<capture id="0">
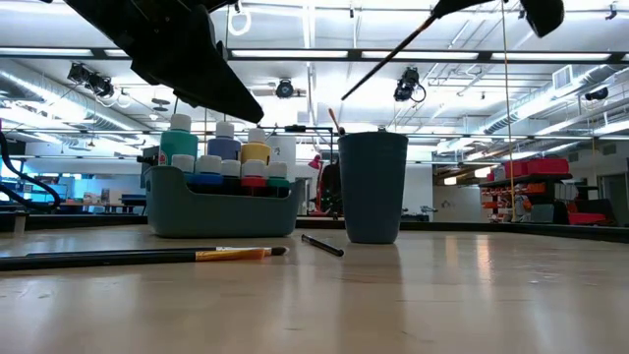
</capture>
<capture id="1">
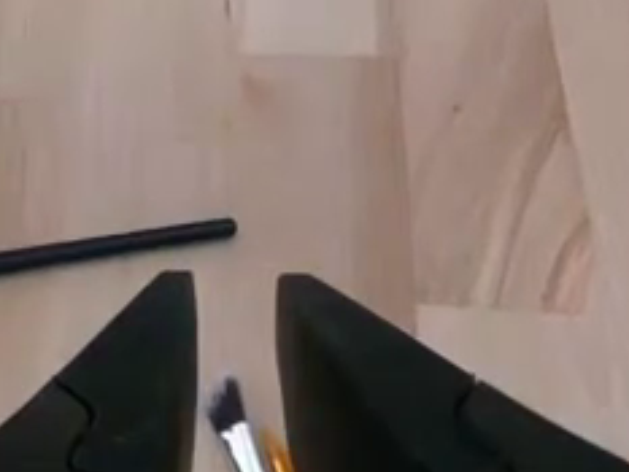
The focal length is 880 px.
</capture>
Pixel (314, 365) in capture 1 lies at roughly three inches from the camera.
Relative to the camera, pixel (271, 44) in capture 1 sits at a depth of eleven inches.
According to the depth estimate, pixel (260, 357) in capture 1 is nine inches from the camera.
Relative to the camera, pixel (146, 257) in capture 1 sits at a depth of nine inches.
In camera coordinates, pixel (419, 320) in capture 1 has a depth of nine inches.
